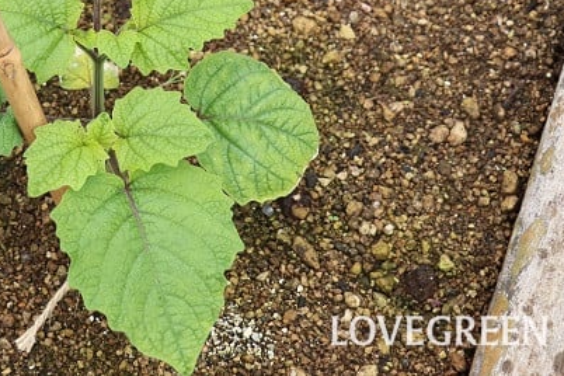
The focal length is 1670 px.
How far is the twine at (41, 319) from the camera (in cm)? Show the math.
Edges: (70, 287), (18, 351)
Real span ≈ 3.1 cm
Span in pixels = √((70 - 18)² + (351 - 287)²) = 82 px
Distance from the camera = focal length × real span / span in pixels = 1670 × 3.1 / 82 = 63.1 cm
